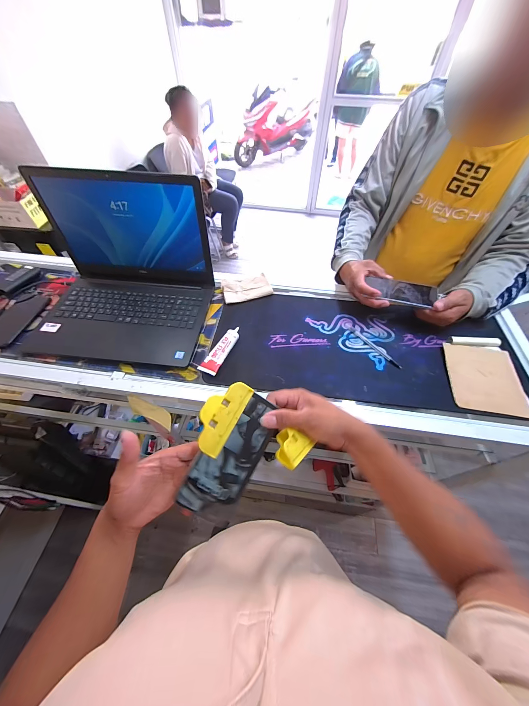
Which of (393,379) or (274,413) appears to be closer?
(274,413)

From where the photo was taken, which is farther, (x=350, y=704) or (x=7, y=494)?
(x=7, y=494)

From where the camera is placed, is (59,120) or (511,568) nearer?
(511,568)

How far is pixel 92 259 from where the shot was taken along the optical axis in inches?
25.01

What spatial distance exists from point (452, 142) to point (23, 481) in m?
1.91

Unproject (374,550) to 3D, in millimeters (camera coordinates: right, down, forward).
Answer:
(508, 907, 1159)

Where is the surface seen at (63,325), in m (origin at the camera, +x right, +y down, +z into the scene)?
(-0.463, -0.062, 0.582)

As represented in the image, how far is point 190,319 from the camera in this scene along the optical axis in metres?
0.60

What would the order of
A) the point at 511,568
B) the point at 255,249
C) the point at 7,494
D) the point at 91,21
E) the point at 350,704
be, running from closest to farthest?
the point at 350,704 < the point at 511,568 < the point at 7,494 < the point at 91,21 < the point at 255,249

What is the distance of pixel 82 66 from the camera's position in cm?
130.1

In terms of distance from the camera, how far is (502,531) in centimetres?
127.1

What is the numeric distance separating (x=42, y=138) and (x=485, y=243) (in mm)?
1945

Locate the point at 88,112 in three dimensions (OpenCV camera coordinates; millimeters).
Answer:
(-988, -1348, 1417)

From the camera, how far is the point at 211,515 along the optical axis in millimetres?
1245

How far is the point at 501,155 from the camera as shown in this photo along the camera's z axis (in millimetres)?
588

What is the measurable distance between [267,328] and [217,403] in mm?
316

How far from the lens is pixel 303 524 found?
1.24m

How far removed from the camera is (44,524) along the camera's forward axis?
1102 millimetres

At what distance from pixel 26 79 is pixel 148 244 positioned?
1295 millimetres

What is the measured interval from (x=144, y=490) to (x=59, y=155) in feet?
6.08

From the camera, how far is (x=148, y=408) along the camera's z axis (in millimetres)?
580

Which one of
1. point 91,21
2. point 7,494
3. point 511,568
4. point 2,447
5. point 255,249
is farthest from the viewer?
point 255,249

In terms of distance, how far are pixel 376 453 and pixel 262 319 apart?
1.278ft
